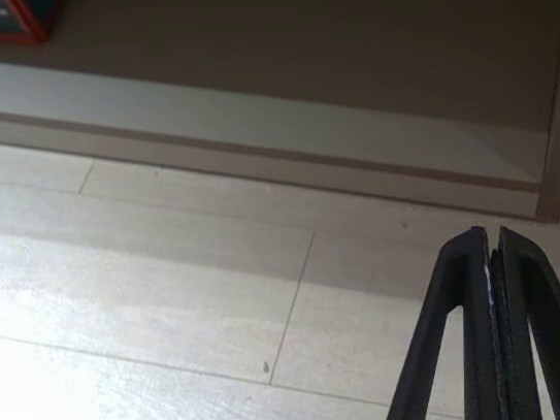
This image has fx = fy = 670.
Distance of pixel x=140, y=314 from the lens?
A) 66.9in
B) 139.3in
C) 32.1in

C)

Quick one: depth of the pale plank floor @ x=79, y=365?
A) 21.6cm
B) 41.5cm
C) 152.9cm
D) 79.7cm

D)

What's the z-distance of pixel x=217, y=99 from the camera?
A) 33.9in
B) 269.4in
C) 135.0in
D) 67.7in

A)

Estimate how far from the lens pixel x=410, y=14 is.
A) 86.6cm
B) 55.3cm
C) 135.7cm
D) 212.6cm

A)

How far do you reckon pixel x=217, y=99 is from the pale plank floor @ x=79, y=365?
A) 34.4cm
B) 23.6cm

A)

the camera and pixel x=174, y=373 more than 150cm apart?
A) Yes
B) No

B)

